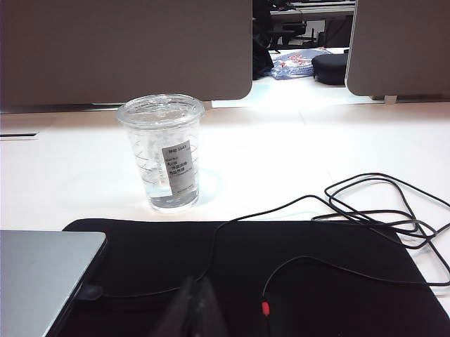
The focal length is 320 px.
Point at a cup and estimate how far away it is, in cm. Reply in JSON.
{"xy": [162, 123], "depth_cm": 32.2}
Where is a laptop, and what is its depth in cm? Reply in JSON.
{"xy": [46, 266], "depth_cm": 28.2}
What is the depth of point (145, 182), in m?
0.373
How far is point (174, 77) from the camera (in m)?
0.680
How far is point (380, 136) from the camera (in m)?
0.557
